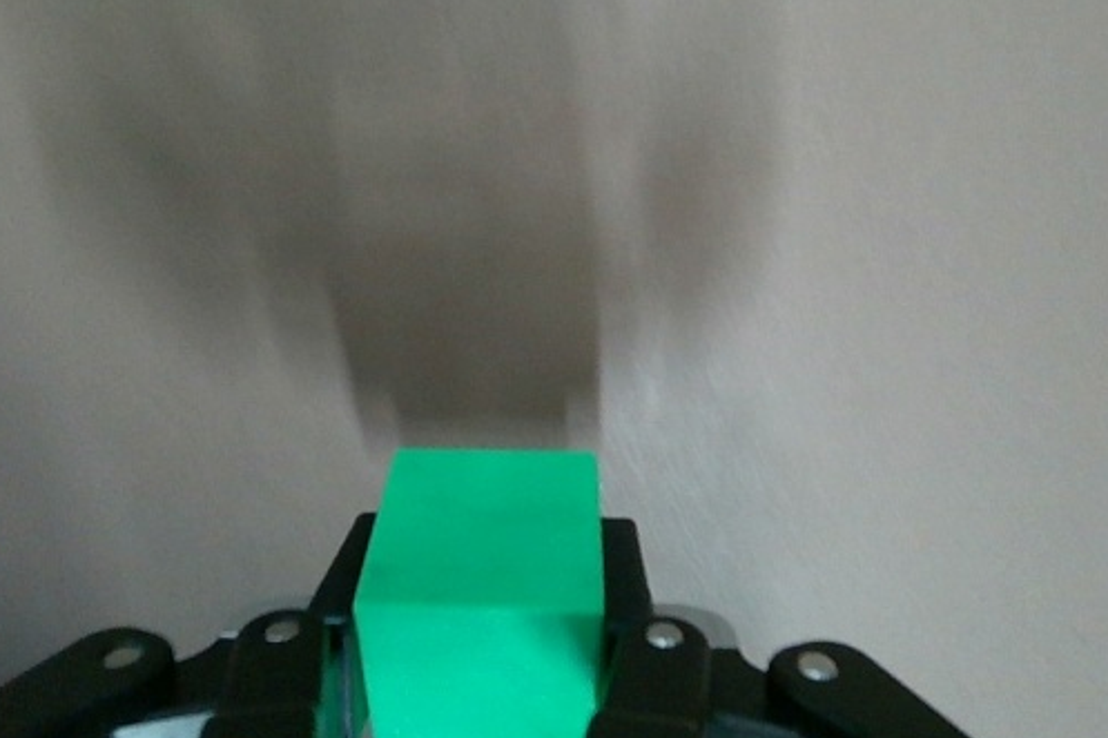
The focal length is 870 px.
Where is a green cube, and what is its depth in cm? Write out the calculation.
Position in the image: (480, 600)
Edge pixels: (355, 603), (602, 608)
Span in the image = √((602 − 355)² + (608 − 603)²) = 247 px
Physical span ≈ 3.4 cm
Distance = focal length × physical span ÷ span in the image = 870 × 3.4 ÷ 247 = 12.0 cm
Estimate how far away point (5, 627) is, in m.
0.20
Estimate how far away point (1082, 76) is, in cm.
15.6
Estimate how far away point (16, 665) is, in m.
0.21
